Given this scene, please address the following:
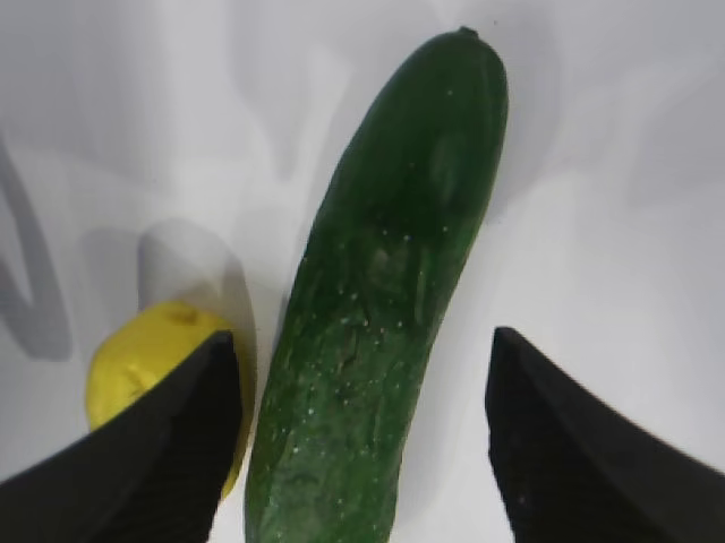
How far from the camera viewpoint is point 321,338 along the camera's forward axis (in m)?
0.14

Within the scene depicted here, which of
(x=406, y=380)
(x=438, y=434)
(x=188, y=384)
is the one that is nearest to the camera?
(x=188, y=384)

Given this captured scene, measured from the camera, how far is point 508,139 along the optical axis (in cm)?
15.8

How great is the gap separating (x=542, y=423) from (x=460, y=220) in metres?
0.06

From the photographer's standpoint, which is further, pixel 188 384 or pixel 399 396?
pixel 399 396

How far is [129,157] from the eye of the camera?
0.19m

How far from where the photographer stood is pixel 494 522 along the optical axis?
18.7cm

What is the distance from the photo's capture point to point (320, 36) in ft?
0.54

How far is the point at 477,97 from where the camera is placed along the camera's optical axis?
0.424 feet

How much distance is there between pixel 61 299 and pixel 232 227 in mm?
79

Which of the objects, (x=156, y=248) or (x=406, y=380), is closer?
(x=406, y=380)

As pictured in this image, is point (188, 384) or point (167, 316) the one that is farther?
point (167, 316)

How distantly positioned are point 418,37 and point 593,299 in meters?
0.09

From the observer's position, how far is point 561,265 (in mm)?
163

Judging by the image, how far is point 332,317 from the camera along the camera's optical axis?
0.440 feet

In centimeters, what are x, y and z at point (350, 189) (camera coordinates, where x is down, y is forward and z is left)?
(-1.5, 13.3, 0.3)

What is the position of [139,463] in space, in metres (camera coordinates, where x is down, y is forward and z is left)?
(0.027, 0.071, 0.029)

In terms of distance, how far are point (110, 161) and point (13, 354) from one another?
0.10 m

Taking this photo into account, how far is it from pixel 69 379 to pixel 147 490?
6.85 inches

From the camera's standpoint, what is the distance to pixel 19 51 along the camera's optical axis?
191 mm

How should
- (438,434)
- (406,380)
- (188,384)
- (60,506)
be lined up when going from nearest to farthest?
(60,506) < (188,384) < (406,380) < (438,434)

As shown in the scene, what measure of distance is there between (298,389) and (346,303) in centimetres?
2.6

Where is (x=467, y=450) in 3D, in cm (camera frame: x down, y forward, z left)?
(6.6, 18.3, -3.4)
